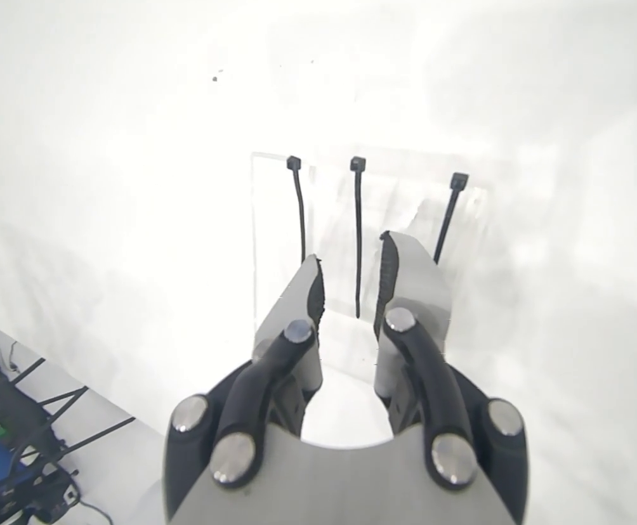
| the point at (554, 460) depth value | 0.136 m |
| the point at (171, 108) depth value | 0.187 m |
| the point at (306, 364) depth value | 0.076 m |
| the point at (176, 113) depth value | 0.186 m |
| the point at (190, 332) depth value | 0.260 m |
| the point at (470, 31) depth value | 0.101 m |
